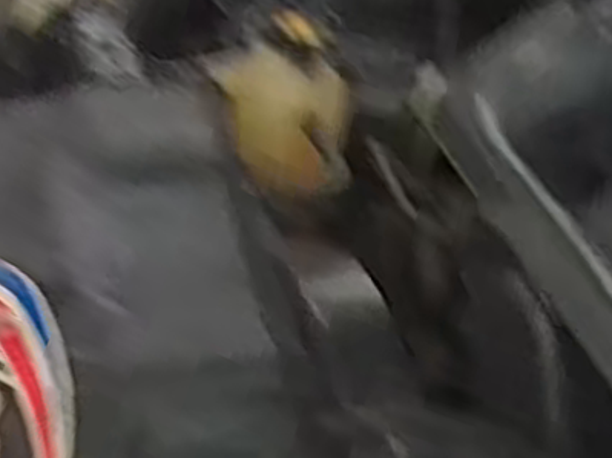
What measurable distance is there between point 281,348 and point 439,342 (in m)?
0.269

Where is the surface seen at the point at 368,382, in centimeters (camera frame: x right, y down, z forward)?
(3.9, 9.5, 69.1)

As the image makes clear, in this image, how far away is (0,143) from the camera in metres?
0.810

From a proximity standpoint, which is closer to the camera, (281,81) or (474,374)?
(474,374)

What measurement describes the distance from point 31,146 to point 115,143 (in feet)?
0.197

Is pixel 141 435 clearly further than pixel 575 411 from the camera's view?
No

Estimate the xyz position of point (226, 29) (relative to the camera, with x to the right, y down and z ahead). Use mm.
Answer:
(-81, -203, 1148)

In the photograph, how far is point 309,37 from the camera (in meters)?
0.939

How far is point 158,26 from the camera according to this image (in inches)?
45.10

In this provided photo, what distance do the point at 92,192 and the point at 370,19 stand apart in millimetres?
444

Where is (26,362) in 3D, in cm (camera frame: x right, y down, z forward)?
(-15.0, 7.2, 60.4)

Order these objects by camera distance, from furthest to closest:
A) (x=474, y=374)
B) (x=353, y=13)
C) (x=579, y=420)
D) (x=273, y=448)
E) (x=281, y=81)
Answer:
(x=353, y=13) → (x=281, y=81) → (x=474, y=374) → (x=579, y=420) → (x=273, y=448)

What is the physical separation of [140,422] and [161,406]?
0.048 ft

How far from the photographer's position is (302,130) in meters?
0.926

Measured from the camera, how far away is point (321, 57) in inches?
37.41

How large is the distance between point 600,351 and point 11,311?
0.344m

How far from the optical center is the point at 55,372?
23.31 inches

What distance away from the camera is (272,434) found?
571mm

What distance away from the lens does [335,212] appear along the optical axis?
0.952 metres

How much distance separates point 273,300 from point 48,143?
0.244m

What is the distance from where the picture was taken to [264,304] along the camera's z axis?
25.90 inches

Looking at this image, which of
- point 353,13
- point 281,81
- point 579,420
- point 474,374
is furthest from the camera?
point 353,13

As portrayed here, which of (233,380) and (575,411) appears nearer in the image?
(233,380)
